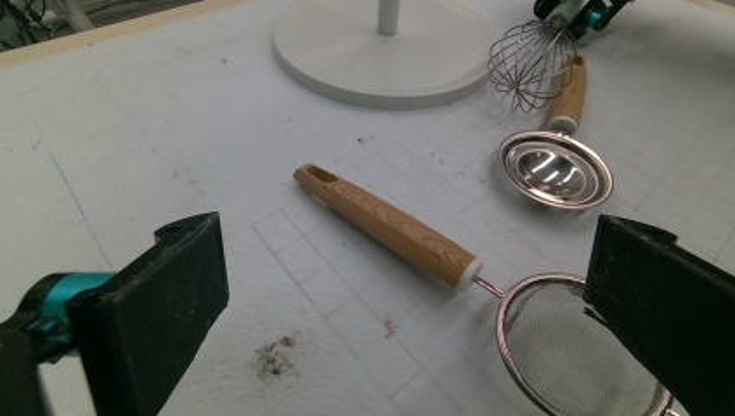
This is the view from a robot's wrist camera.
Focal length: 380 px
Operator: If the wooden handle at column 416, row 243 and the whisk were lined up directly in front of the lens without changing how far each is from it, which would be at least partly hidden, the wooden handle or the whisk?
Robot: The whisk.
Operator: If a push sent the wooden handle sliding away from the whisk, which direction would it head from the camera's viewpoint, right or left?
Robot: Left.
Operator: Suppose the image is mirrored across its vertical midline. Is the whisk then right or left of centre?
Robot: Left.
